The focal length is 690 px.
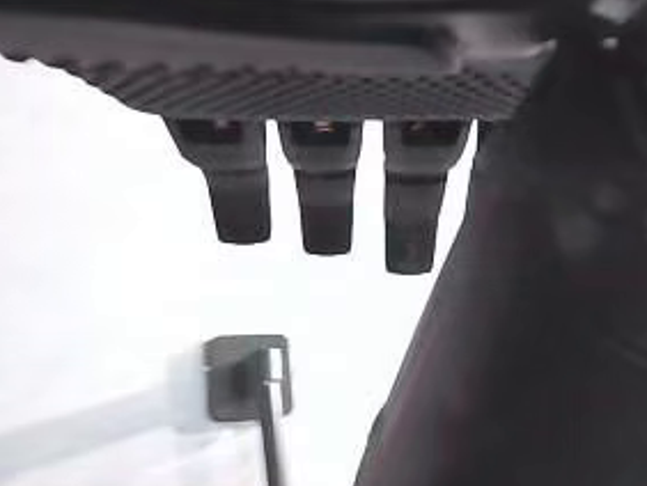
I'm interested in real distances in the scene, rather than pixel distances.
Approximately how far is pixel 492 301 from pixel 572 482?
1.7 centimetres

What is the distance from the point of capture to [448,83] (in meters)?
0.073

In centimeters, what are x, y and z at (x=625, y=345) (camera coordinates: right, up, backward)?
(2.3, -0.8, -5.0)

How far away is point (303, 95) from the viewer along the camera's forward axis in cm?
8.7

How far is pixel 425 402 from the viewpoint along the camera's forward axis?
6.3 centimetres

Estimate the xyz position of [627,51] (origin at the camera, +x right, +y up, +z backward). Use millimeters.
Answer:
(23, 14, -51)

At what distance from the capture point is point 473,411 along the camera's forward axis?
0.191 feet

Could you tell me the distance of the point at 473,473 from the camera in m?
0.059

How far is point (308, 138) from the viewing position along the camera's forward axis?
0.153m

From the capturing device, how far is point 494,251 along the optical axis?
0.056 meters

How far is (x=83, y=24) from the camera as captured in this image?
0.061m

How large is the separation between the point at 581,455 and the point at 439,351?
1.5 centimetres

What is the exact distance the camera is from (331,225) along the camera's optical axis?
19.4 centimetres

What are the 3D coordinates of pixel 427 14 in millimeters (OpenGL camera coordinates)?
(8, 18, -55)
